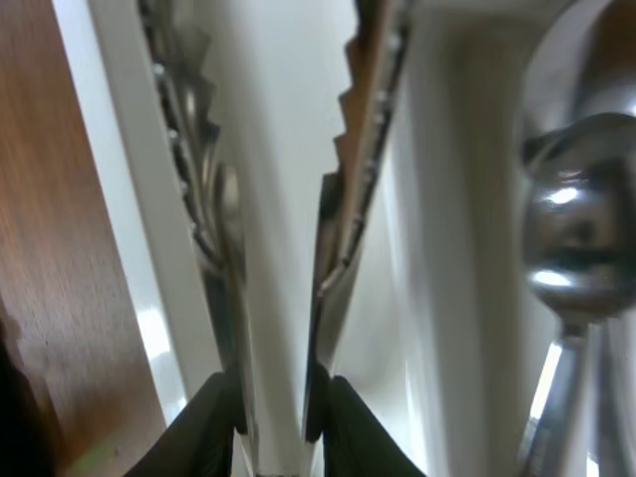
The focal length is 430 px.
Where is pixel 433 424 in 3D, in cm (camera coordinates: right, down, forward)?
(5.1, 8.3, 19.7)

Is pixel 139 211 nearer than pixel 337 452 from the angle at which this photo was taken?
No

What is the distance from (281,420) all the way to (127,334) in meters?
0.105

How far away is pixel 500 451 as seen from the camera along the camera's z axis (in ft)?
0.628

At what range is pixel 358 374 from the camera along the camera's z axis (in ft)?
0.666

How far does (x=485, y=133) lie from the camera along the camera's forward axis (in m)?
0.157

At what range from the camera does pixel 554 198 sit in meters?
0.153

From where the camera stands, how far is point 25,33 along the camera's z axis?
0.211 meters

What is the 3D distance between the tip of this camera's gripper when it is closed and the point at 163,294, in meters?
0.092

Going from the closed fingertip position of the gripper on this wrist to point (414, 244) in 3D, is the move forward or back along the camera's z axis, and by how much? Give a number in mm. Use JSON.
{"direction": "forward", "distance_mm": 75}

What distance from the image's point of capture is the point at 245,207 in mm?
198

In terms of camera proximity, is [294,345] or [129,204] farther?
[294,345]

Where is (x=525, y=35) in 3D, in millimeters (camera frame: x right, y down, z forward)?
(67, -66, 146)

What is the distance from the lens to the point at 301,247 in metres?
0.195

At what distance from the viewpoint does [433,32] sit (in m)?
0.149

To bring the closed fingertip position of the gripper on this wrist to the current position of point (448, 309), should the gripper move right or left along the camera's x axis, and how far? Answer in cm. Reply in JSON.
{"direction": "right", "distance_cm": 6.1}

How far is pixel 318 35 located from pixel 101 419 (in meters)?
0.273

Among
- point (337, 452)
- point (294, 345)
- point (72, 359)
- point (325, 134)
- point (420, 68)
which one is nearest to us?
point (337, 452)

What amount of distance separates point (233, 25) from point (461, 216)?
0.120m

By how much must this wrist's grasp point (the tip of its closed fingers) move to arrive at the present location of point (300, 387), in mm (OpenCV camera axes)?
(1, 40, 121)

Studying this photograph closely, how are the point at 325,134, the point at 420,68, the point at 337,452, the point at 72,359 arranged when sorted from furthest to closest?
the point at 72,359, the point at 325,134, the point at 420,68, the point at 337,452

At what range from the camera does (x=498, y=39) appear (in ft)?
0.484

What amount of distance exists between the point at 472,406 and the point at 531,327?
0.142ft

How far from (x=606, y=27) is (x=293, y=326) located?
6.20 inches

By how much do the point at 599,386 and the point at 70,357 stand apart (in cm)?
28.8

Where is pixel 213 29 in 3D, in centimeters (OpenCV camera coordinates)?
(-4.5, -8.9, 18.0)

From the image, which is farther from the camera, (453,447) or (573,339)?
(453,447)
